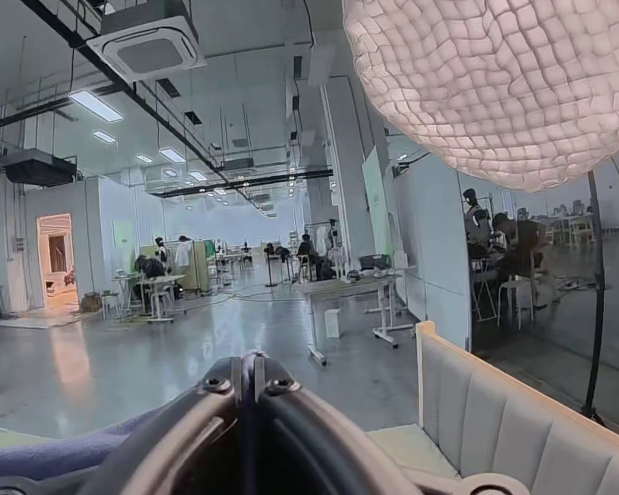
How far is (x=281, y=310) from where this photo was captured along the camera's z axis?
19.563ft

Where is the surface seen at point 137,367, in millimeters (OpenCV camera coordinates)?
(-1852, 1382, 3354)

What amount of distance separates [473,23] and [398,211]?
3761 mm

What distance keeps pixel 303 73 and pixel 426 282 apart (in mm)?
5723

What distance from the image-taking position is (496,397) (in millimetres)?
686

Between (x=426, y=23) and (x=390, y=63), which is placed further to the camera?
(x=390, y=63)

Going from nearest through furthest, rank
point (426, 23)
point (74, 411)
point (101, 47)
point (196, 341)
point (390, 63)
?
point (426, 23), point (390, 63), point (74, 411), point (101, 47), point (196, 341)

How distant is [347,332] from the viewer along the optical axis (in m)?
4.17

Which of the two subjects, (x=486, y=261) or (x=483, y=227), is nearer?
(x=486, y=261)

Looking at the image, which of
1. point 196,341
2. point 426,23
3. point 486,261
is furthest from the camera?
point 196,341

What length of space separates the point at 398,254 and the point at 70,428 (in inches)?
139.49

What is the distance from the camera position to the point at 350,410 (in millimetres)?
2259

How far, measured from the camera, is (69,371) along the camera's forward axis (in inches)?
120.45

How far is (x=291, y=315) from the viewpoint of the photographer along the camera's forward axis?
5.49 meters

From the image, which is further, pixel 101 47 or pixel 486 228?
pixel 486 228

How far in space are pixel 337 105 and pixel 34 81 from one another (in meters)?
6.41

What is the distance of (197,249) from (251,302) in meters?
1.76

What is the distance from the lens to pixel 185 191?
297.54 inches

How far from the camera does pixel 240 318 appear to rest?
5581 mm

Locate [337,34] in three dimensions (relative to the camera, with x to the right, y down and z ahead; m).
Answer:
(0.720, -4.339, 6.203)

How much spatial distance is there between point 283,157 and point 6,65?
6.73 metres

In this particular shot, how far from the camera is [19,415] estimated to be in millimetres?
1859

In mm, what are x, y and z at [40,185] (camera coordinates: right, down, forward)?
(-6294, -1363, 6292)
